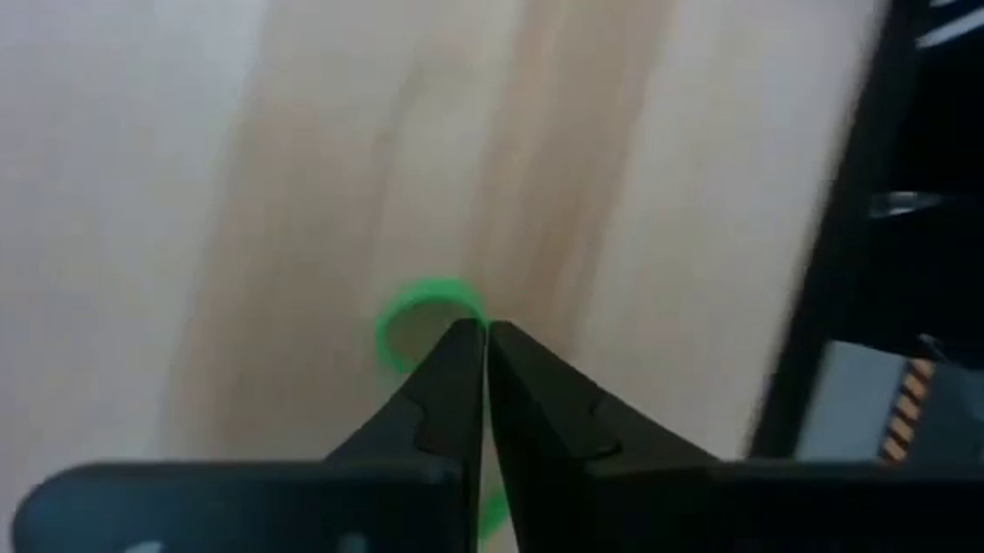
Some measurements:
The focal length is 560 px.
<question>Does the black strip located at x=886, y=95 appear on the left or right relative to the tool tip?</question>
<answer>Right, as far as I can tell.</answer>
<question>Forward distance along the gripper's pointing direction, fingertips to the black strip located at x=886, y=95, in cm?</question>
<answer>Roughly 5.2 cm.</answer>
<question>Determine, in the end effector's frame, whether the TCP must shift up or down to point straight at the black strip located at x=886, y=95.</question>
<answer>It's up in the gripper's frame.</answer>
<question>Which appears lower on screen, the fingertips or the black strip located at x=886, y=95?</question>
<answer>The fingertips are lower in the picture.</answer>
